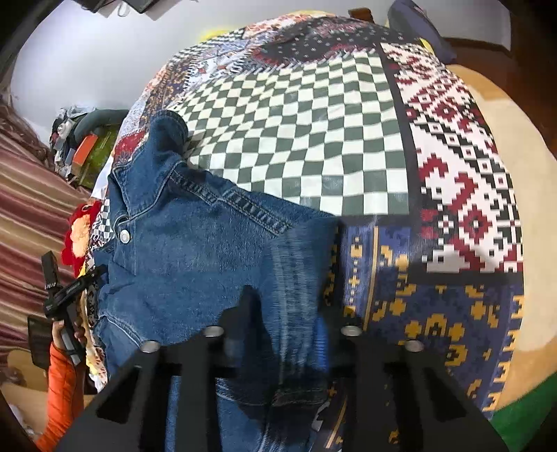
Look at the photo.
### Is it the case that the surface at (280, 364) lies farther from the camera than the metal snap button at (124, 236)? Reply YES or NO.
NO

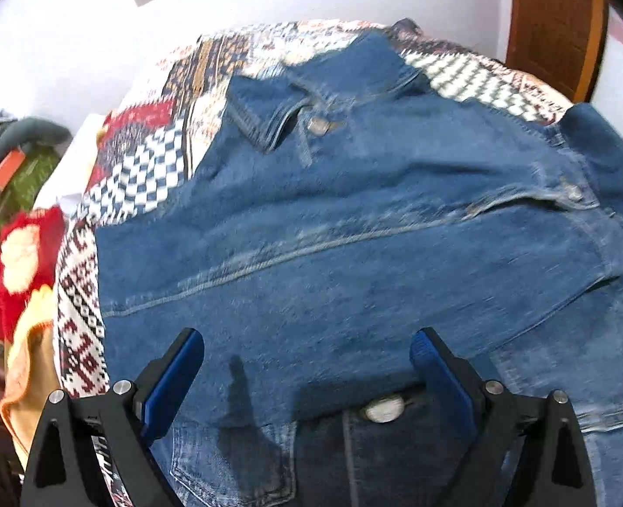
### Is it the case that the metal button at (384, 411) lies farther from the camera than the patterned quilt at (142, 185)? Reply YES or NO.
NO

